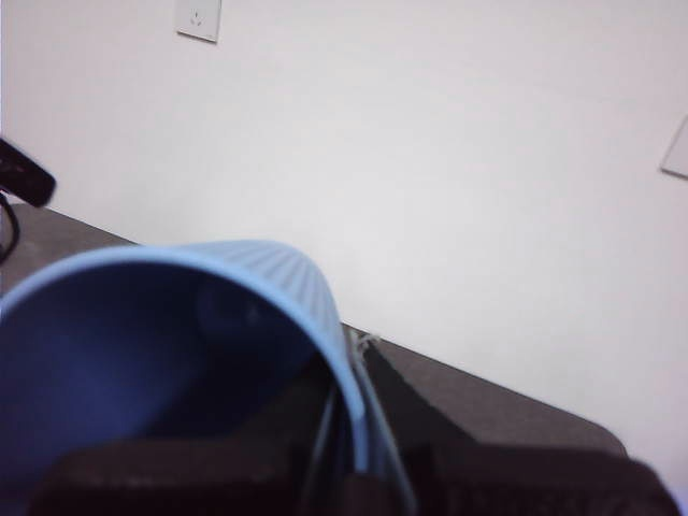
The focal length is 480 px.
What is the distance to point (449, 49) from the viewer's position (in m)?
0.79

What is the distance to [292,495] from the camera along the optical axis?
6.3 cm

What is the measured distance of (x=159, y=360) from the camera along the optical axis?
0.592ft

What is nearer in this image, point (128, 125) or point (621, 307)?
point (621, 307)

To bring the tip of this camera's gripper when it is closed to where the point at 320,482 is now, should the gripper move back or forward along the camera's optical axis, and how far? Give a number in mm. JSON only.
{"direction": "back", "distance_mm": 36}

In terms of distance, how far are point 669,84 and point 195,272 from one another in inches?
30.31

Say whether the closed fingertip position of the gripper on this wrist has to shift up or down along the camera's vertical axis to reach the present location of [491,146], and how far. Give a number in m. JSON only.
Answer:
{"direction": "up", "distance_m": 0.214}

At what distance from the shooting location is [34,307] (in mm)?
119

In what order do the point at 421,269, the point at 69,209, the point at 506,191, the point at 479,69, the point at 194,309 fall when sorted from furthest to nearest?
1. the point at 69,209
2. the point at 421,269
3. the point at 506,191
4. the point at 479,69
5. the point at 194,309

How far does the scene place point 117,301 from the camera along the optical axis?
150 millimetres

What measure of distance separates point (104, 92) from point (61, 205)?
299 mm

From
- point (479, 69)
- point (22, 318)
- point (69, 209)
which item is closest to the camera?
point (22, 318)

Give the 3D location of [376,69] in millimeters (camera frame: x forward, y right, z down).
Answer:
(824, 41, -317)

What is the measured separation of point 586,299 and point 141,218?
2.987ft

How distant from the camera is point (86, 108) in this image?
0.99 metres

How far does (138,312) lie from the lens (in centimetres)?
16.6

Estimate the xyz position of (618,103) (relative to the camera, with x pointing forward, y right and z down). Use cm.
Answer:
(73.7, 40.3, -23.1)

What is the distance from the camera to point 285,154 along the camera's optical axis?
3.011 ft

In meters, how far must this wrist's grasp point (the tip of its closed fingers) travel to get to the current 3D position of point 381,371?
0.02

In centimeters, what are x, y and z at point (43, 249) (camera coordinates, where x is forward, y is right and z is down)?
(98.0, -62.2, -1.3)

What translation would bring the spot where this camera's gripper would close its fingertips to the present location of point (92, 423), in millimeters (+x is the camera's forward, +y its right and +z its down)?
(19, -77, 19)

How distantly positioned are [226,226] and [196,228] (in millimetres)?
74

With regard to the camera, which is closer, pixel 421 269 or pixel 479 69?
pixel 479 69

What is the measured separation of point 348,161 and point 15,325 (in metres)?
0.80

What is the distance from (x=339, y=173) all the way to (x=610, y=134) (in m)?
0.45

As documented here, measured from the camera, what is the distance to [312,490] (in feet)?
0.26
